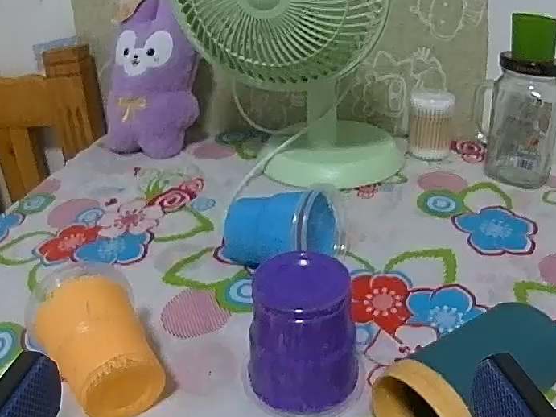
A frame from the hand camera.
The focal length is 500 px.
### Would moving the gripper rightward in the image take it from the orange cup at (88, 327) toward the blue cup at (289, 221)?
yes

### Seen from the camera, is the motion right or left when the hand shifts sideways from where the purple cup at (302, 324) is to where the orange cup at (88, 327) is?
left

